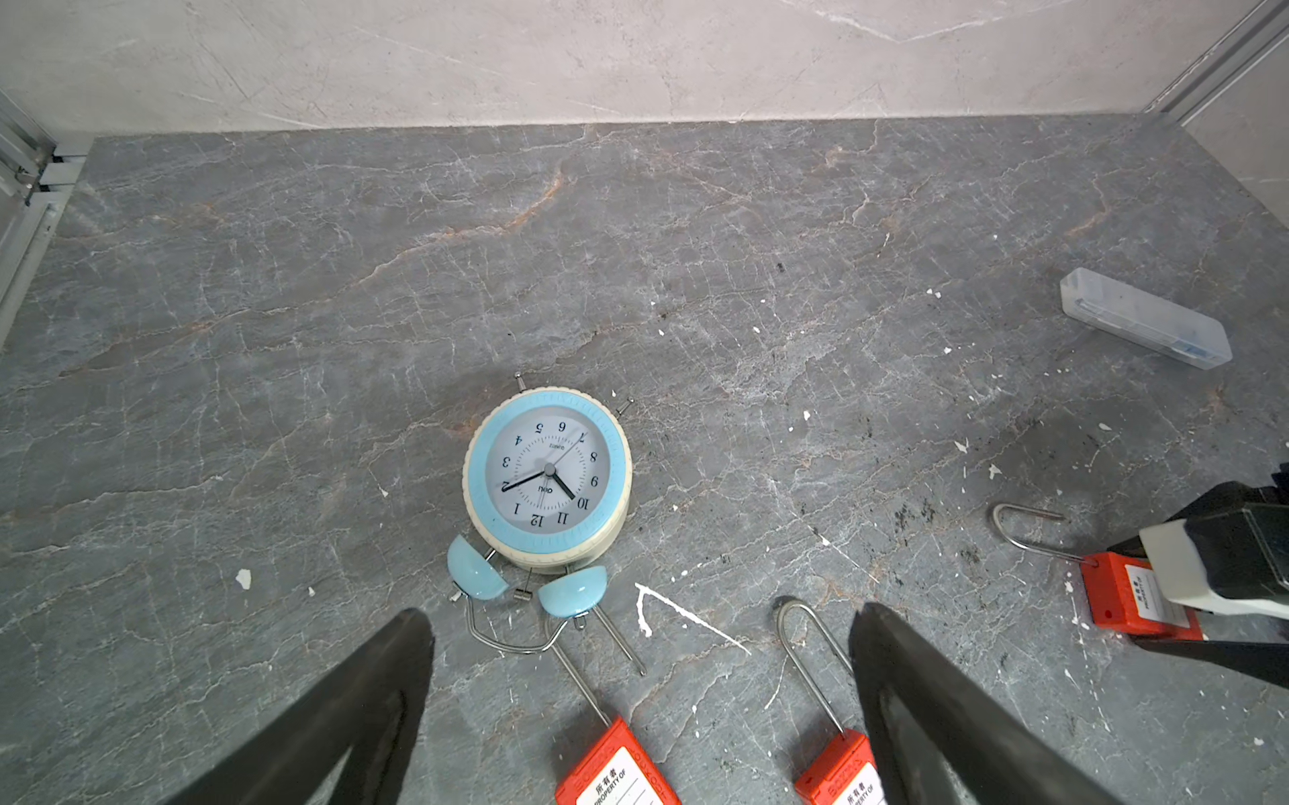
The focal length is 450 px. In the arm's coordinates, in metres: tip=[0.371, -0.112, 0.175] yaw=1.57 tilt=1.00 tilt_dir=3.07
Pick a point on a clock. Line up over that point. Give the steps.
Clock: at (548, 473)
Going straight down, the gripper lands at: (607, 656)
Error right in the image ≈ -0.033 m
Error up in the image ≈ 0.073 m
Image right, in the arm's axes = (cos(yaw), sin(yaw)) = (cos(1.57), sin(1.57)) = (0.001, 1.000)
Image up, in the arm's axes = (-sin(yaw), cos(yaw)) = (-1.000, 0.001)
Move = error right · image right + error up · image up = -0.033 · (0.001, 1.000) + 0.073 · (-1.000, 0.001) = (-0.073, -0.033) m
Goal = tip + move = (0.371, -0.112) + (-0.073, -0.033) = (0.298, -0.145) m
Length of the move = √((-0.073)² + (-0.033)²) = 0.080 m
Lined up already (within 0.02 m)? 0.080 ≥ 0.02, so no
